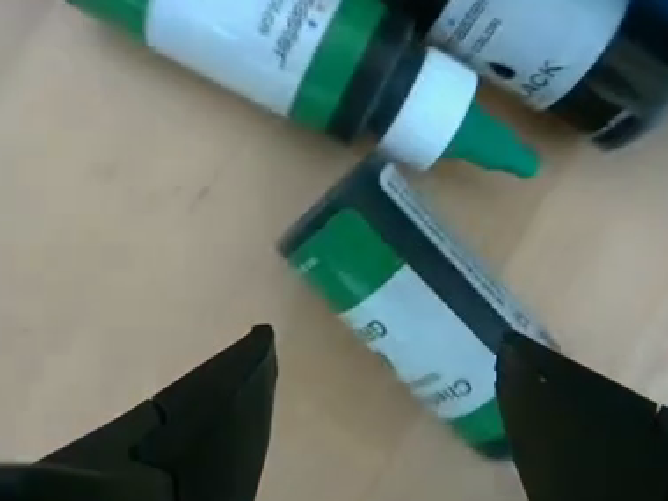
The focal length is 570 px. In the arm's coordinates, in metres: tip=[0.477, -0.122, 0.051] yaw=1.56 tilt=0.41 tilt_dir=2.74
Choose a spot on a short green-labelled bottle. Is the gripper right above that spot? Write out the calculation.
Short green-labelled bottle: at (412, 324)
Spot straight below the gripper: (353, 338)
Offset right in the image ≈ 0.012 m
Offset up in the image ≈ 0.004 m
Image right, in the arm's axes = (cos(yaw), sin(yaw)) = (cos(1.56), sin(1.56)) = (0.011, 1.000)
Image up, in the arm's axes = (-sin(yaw), cos(yaw)) = (-1.000, 0.011)
Move = offset right × image right + offset up × image up = 0.012 × (0.011, 1.000) + 0.004 × (-1.000, 0.011) = (-0.004, 0.012) m
Target = tip + move = (0.477, -0.122) + (-0.004, 0.012) = (0.473, -0.110) m
Length of the move = √((-0.004)² + 0.012²) = 0.013 m
Lined up (within 0.02 m)? 0.013 < 0.02, so yes
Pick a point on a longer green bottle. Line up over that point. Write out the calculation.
Longer green bottle: at (275, 25)
Spot straight below the gripper: (353, 338)
Offset right in the image ≈ -0.019 m
Offset up in the image ≈ 0.071 m
Image right, in the arm's axes = (cos(yaw), sin(yaw)) = (cos(1.56), sin(1.56)) = (0.011, 1.000)
Image up, in the arm's axes = (-sin(yaw), cos(yaw)) = (-1.000, 0.011)
Move = offset right × image right + offset up × image up = -0.019 × (0.011, 1.000) + 0.071 × (-1.000, 0.011) = (-0.071, -0.018) m
Target = tip + move = (0.477, -0.122) + (-0.071, -0.018) = (0.406, -0.140) m
Length of the move = √((-0.071)² + (-0.018)²) = 0.073 m
Lined up to begin with (within 0.02 m)? 0.073 ≥ 0.02, so no
